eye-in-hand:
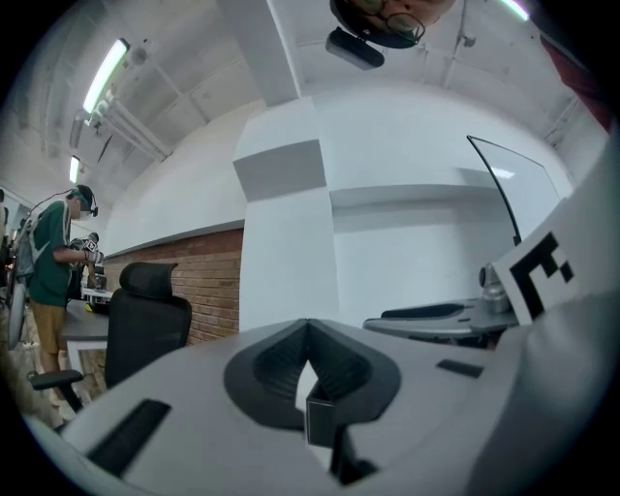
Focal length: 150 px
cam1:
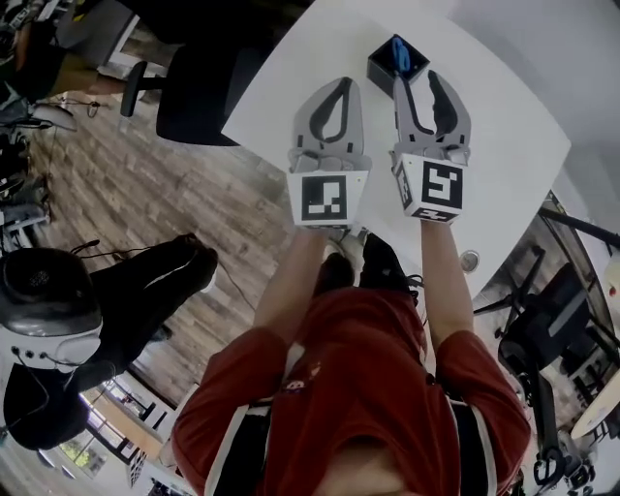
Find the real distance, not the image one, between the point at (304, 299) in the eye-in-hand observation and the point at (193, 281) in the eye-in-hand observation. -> 35.0 in
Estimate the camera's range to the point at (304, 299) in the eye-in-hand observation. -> 19.8 in
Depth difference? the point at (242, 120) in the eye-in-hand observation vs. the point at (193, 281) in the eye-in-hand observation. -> 9.9 in
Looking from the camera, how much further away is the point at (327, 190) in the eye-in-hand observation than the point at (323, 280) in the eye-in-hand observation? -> 4.3 in
